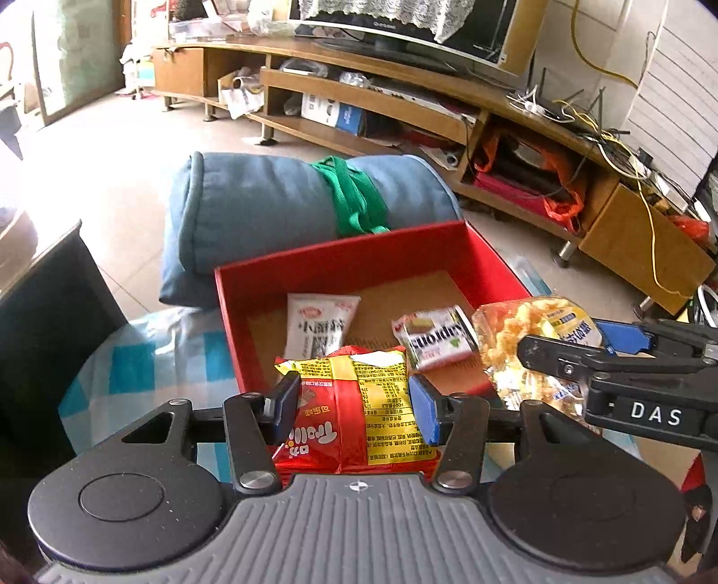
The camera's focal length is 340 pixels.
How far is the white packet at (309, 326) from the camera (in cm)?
32.3
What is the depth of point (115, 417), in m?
0.241
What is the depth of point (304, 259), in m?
0.315
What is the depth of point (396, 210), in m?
0.404
